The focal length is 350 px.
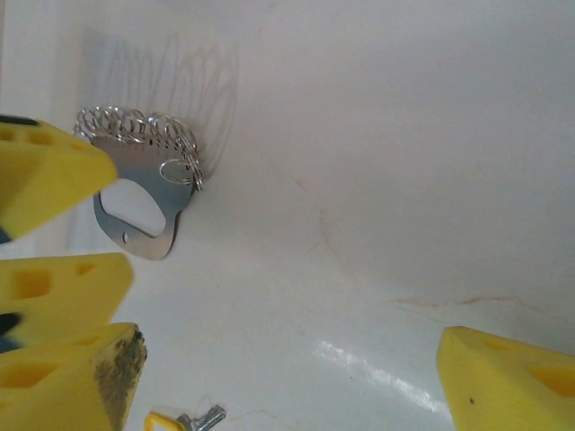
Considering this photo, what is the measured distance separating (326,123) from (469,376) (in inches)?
3.98

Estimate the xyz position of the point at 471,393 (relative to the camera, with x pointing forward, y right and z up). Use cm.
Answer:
(7.9, 4.2, -4.0)

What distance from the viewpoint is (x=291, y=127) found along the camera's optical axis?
0.510 feet

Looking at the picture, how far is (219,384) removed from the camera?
0.603 feet

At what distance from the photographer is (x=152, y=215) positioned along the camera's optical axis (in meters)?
0.229

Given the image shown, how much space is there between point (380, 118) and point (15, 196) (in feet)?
0.516

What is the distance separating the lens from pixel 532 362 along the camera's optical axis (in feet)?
0.233

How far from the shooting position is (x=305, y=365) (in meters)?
0.149

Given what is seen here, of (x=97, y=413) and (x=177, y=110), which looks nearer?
(x=97, y=413)

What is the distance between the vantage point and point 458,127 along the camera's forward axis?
0.365 feet

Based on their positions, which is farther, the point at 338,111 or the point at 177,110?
the point at 177,110

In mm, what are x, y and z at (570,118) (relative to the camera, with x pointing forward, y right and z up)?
(93, 76, 26)

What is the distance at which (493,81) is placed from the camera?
10.5cm

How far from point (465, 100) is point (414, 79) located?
0.019m

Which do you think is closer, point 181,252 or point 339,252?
point 339,252

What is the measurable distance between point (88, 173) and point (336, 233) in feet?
0.377

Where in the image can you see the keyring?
(155, 422)

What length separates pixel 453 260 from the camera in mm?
112
